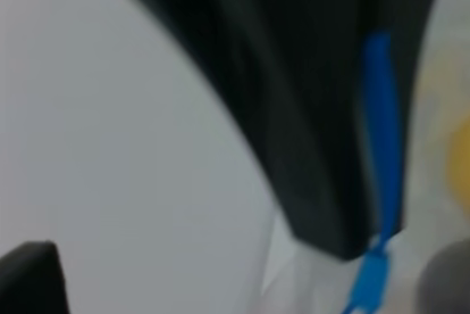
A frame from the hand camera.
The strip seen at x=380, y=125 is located 4 cm from the end effector's fingertips.
